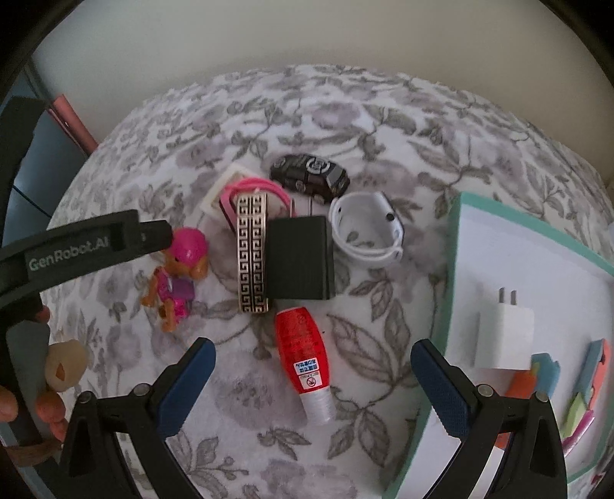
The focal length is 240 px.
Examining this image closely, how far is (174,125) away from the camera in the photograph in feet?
1.02

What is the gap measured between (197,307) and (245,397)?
0.08 metres

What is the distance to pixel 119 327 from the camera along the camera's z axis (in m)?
0.18

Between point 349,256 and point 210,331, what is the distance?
117 millimetres

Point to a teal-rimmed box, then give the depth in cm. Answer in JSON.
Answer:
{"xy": [455, 238], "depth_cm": 13.6}

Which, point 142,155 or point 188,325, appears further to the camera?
point 142,155

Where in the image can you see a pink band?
[253,188]

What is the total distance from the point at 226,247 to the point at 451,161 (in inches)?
9.24

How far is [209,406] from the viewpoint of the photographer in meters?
0.14

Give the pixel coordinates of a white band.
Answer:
(367, 227)

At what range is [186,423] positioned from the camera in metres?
0.14

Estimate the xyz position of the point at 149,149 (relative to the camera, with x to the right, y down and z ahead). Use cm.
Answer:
(-27.7, -20.8, 29.5)

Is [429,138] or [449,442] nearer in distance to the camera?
[449,442]

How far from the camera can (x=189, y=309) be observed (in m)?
0.17

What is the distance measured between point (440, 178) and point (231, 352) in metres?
0.23

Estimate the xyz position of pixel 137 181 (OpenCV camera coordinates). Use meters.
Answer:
(-0.255, -0.130, 0.259)

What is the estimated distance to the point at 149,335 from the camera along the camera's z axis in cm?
16.9

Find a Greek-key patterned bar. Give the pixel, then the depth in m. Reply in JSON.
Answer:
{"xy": [252, 253], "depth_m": 0.150}

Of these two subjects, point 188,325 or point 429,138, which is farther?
point 429,138

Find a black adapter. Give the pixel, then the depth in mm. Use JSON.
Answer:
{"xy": [299, 261], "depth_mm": 138}

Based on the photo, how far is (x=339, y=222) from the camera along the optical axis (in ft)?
0.59

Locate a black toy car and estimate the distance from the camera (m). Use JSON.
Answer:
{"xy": [309, 179], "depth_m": 0.177}

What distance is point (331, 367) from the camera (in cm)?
14.5
